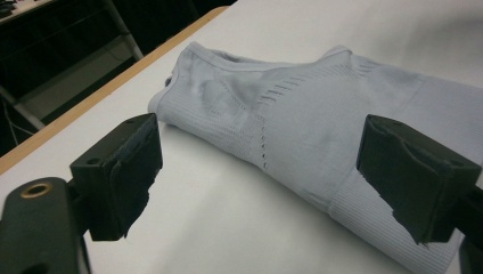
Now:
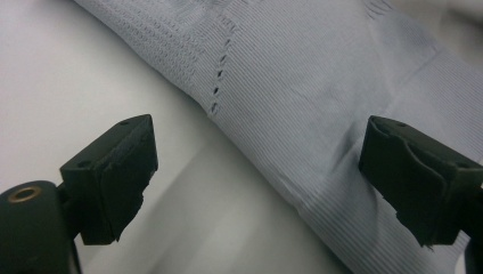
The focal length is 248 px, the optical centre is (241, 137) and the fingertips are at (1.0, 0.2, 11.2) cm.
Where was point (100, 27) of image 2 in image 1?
[195, 139]
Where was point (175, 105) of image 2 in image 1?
[246, 172]
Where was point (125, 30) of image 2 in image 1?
[209, 136]
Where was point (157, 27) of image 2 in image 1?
[226, 130]
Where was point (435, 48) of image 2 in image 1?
[421, 79]
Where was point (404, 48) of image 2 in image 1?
[395, 87]
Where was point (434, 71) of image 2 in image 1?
[425, 95]
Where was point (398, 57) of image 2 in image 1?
[390, 96]
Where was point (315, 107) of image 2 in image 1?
[320, 149]
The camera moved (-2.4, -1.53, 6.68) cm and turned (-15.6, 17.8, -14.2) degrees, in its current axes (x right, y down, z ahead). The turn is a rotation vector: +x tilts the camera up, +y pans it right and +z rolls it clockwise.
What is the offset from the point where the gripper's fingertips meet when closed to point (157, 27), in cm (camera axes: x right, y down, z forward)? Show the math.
In image 1: (226, 130)
Lens distortion: small, but there's too little parallax to triangulate reliably
Estimated depth ~ 11.7 cm
Right of the camera = (x - centre x) * depth / focal length = (157 - 241) * 11.7 / 248 = -4.0 cm
Down from the camera = (y - centre y) * depth / focal length = (27 - 137) * 11.7 / 248 = -5.2 cm
From the fingertips = (right, down, depth) - fingertips = (-4.0, -5.2, 11.7) - (1.0, 0.2, 11.2) = (-5.0, -5.4, 0.5) cm
Between the fingers? no
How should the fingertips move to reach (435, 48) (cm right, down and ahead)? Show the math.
In image 1: (421, 79)
Lens distortion: small
Without the rotation = (421, 79) rotated by (15.6, -17.8, 14.2) degrees = (346, 53)
Parallax in x = 346 - 435 = -89 px
Pixels from centre = 346 - 241 = 105 px
Depth = (focal length * move right - pixels from centre * move ahead) / parallax = (248 * (-2.4) - 105 * 6.68) / (-89) = (-595.2 - 701.4) / (-89) = -1296.6 / (-89) = 14.6 cm
Right of the camera ~ 11.6 cm
Down from the camera ~ -5.3 cm
From the fingertips = (right, down, depth) - fingertips = (11.6, -5.3, 14.6) - (1.0, 0.2, 11.2) = (10.6, -5.5, 3.4) cm
Between the fingers? no
